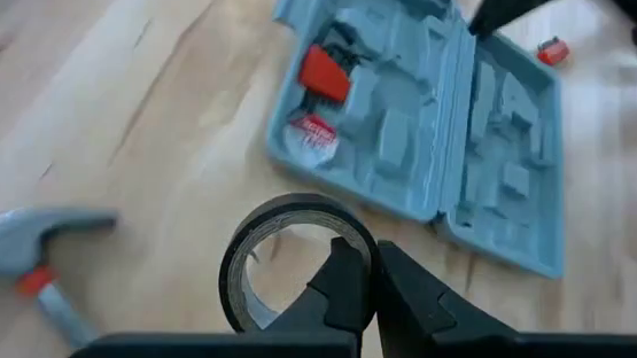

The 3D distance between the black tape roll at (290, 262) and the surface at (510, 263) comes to 17 centimetres.
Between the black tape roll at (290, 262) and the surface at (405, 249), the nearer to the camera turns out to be the black tape roll at (290, 262).
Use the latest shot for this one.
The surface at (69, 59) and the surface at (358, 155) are 17 centimetres apart.
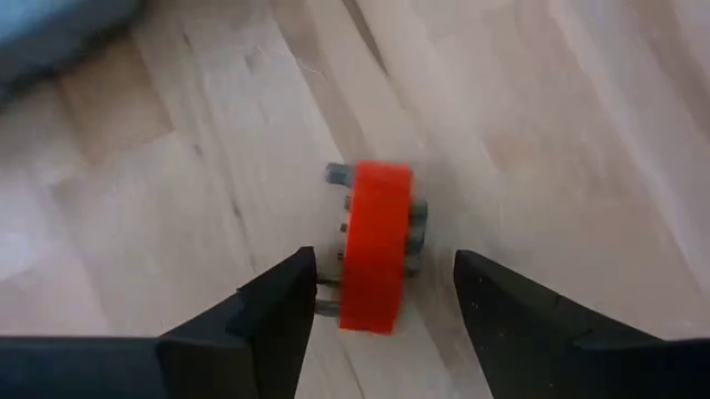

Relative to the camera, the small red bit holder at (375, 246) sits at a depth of 10 centimetres.
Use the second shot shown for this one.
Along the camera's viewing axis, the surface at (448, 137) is 12 centimetres out.
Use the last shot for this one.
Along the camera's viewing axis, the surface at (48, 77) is 12 centimetres out.
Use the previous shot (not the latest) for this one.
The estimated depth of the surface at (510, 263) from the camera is 27 centimetres.
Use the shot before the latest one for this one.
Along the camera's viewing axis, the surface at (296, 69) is 23 centimetres out.
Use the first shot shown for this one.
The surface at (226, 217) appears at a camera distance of 21 centimetres.
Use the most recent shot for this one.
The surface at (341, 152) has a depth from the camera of 12 centimetres.
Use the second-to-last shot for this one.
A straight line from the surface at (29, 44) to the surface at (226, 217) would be 13 centimetres long.
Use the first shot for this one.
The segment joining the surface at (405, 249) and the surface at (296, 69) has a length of 14 centimetres.
